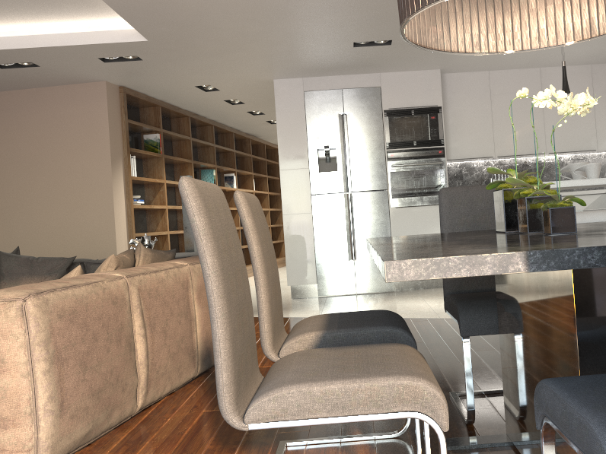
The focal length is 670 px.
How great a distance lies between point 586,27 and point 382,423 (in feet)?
5.60

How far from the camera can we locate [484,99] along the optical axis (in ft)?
25.3

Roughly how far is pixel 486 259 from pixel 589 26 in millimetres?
1289

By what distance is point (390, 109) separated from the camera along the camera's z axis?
7536mm

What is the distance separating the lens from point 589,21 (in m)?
2.04

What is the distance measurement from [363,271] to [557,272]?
19.5 ft

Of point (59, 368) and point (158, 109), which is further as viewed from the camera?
point (158, 109)

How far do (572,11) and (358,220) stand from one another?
567 centimetres

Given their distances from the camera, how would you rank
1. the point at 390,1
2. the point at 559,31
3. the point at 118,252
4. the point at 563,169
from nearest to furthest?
the point at 559,31 < the point at 563,169 < the point at 390,1 < the point at 118,252

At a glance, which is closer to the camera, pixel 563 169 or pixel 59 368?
pixel 59 368

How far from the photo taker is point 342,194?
24.9 feet

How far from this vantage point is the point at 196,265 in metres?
3.95

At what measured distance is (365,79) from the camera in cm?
755

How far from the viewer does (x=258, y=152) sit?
13.0m

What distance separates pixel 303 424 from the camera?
1484 millimetres

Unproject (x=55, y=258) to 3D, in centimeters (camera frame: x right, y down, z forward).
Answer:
(-167, 21, 475)

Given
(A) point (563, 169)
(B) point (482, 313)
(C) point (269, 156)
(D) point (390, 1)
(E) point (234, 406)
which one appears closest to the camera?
(E) point (234, 406)

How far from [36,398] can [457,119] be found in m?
6.20

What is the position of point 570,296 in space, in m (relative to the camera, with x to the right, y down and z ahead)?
(0.64, 0.17, 1.56)

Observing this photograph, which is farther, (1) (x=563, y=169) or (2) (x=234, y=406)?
(1) (x=563, y=169)

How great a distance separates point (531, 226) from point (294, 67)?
5.43 meters

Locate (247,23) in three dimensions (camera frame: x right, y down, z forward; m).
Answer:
(-0.44, -1.66, 5.50)

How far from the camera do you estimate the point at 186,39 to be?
589 cm
